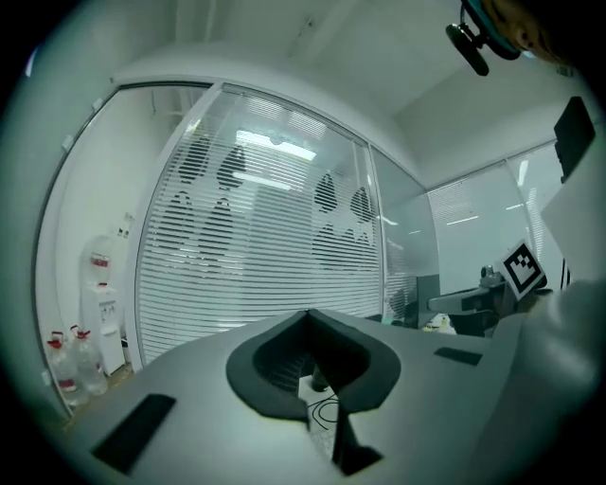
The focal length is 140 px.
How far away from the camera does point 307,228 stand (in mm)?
714

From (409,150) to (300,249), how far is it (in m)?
2.285

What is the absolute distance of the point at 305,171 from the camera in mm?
766

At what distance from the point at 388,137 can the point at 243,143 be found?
5.446ft

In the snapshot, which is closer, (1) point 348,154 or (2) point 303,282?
(2) point 303,282

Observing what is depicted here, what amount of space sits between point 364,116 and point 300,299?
182.3 cm

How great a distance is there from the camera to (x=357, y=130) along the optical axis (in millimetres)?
1034

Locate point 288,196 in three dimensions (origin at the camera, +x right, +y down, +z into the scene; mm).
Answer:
(-77, -231, 702)

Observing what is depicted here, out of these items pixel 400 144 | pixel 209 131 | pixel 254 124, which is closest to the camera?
pixel 209 131

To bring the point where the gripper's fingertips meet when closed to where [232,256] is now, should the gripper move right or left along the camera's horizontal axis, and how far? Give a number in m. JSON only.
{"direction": "left", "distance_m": 0.293}

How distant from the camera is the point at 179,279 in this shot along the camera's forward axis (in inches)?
16.69

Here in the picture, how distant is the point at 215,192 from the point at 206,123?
0.435 m

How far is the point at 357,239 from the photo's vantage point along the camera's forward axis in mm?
843

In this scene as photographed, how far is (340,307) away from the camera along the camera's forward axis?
2.272 feet

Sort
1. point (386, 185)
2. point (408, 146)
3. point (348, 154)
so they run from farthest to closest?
point (408, 146) > point (386, 185) > point (348, 154)

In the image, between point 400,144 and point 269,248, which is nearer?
point 269,248

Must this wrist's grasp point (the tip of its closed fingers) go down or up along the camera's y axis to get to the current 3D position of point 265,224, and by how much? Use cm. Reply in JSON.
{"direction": "up", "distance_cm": 13.0}

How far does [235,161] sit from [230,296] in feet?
2.022

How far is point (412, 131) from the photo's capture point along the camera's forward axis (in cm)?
163.7

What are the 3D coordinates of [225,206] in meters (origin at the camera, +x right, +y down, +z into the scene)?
(-0.334, -0.151, 0.562)

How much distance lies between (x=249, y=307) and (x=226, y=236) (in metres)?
0.301

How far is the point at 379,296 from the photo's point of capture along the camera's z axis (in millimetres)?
826

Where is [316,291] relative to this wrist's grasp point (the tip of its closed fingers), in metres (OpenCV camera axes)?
(0.055, 0.182, 0.551)

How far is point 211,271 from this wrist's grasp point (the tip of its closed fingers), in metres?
0.527

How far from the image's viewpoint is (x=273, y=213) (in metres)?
0.651

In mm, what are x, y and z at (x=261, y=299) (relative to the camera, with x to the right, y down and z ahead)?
(-170, 235, 546)
